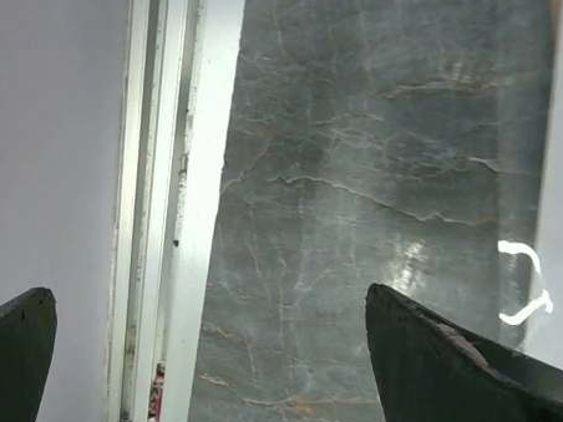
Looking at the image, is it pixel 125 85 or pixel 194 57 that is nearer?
pixel 194 57

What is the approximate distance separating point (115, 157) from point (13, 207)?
0.072 metres

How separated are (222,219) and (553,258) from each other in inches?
4.61

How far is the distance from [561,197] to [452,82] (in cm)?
4.7

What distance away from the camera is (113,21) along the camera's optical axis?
10.14 inches

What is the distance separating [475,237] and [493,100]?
0.144ft

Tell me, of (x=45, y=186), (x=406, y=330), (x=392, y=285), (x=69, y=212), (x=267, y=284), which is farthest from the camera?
(x=69, y=212)

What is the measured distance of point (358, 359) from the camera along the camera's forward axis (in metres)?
0.213

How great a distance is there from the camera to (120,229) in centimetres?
30.0

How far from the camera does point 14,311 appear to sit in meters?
0.112

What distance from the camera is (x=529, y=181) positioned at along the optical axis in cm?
17.5

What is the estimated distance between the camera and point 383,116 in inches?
7.31

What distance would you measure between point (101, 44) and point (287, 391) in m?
0.183

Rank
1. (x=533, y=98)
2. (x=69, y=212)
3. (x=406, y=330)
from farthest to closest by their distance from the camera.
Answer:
(x=69, y=212) → (x=533, y=98) → (x=406, y=330)

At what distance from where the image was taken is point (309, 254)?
0.688 ft

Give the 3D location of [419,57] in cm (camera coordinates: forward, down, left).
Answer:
(17.7, -4.8, -4.2)

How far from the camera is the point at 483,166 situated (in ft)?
0.585

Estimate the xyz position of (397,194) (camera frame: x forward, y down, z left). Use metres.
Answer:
(0.191, -0.005, -0.039)

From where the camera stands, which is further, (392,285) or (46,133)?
(46,133)

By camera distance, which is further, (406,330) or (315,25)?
(315,25)

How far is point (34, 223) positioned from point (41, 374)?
13.3 cm

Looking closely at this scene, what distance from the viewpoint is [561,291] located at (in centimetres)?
17.9

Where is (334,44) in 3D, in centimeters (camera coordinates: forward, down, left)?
(18.5, -5.6, -1.7)
